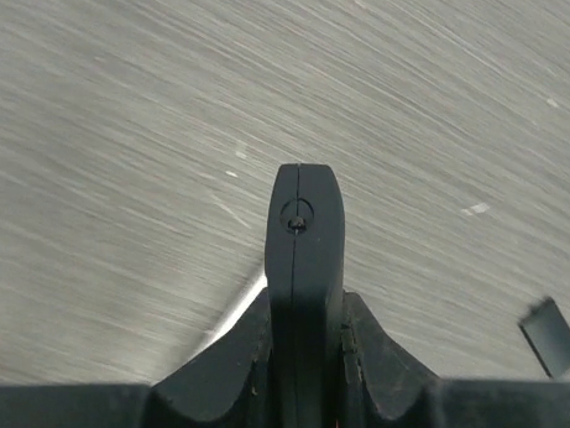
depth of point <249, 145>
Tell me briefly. Somewhere near 35.9 cm.
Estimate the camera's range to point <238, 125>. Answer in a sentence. The camera is 35.8 cm from point <238, 125>.
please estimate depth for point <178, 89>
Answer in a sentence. Point <178, 89> sits about 34.9 cm away.
